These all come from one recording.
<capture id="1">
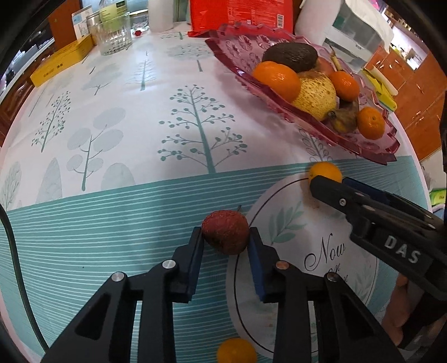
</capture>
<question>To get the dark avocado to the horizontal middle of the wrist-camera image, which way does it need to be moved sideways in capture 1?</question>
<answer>left</answer>
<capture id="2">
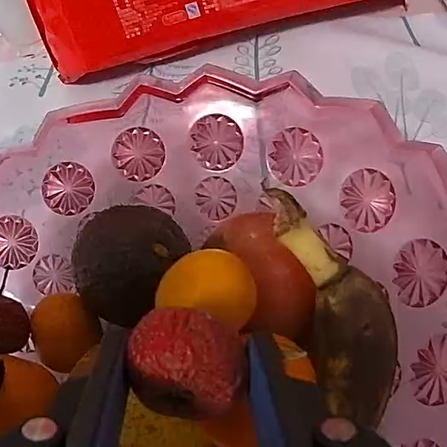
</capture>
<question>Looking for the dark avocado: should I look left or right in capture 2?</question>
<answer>left</answer>
